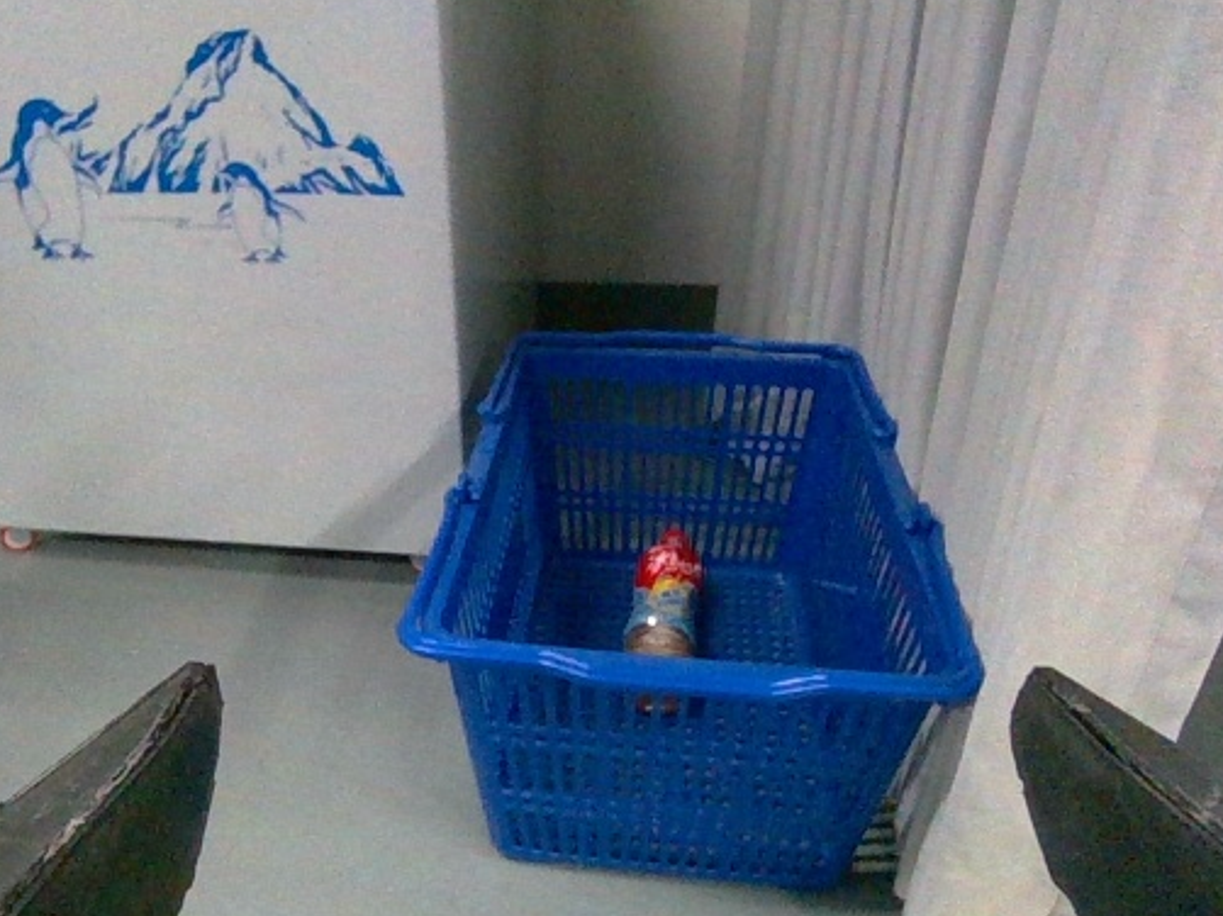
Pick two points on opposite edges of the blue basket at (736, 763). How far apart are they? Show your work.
Physical size: about 32.3 cm
Edge pixels: (423, 575), (968, 633)
Size in the image = sqrt((968 - 423)^2 + (633 - 575)^2) = 548 px
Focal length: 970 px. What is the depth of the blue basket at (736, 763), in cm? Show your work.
Depth = focal length * physical size / size in the image = 970 * 32.3 / 548 = 57.2 cm
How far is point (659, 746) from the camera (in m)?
0.615
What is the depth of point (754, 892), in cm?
69.4
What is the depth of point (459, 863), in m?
0.714
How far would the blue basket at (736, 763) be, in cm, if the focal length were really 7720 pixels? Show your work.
Depth = focal length * physical size / size in the image = 7720 * 32.3 / 548 = 455.0 cm
